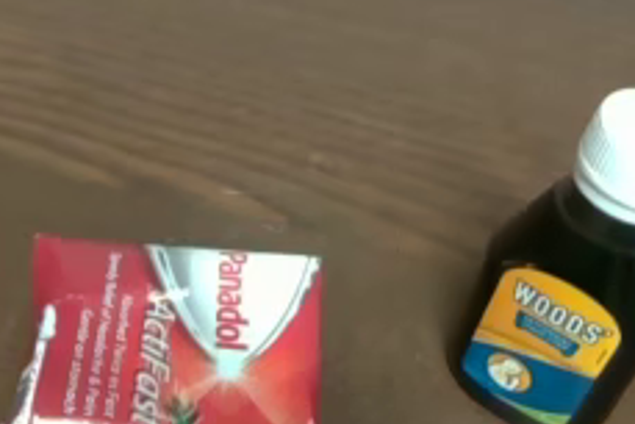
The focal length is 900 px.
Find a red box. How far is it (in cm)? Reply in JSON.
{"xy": [167, 397], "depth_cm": 23.4}
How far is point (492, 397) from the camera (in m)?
0.277
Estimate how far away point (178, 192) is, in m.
0.335
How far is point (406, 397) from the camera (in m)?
0.283
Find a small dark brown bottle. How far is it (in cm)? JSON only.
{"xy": [567, 328], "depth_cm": 24.6}
